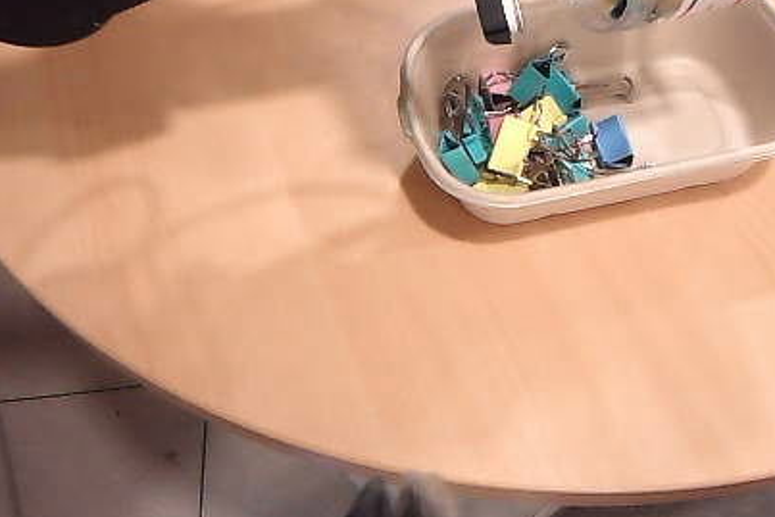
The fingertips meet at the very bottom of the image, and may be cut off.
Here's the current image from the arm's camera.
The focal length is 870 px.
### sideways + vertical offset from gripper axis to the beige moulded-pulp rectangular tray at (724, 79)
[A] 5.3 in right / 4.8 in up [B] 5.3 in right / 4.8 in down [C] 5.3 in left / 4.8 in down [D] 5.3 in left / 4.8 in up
[B]

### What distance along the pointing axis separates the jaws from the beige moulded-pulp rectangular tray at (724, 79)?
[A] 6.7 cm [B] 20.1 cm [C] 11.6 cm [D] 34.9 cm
[D]

